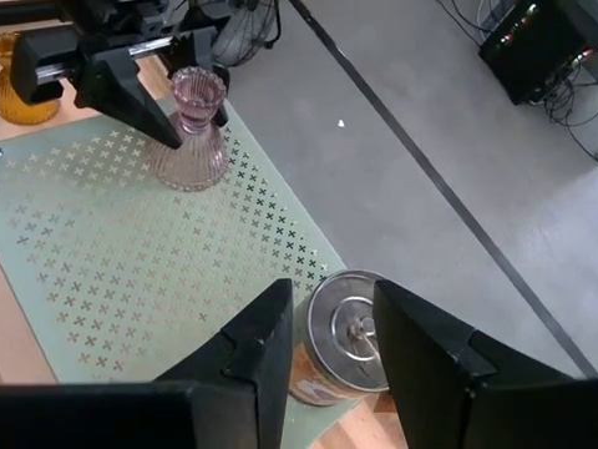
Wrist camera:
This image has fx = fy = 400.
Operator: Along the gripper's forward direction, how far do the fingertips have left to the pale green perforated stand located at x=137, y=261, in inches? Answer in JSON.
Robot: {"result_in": 7.1}
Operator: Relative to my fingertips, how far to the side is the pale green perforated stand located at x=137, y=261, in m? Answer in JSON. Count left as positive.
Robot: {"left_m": 0.136}
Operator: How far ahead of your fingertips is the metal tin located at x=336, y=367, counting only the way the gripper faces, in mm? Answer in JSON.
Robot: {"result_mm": 91}
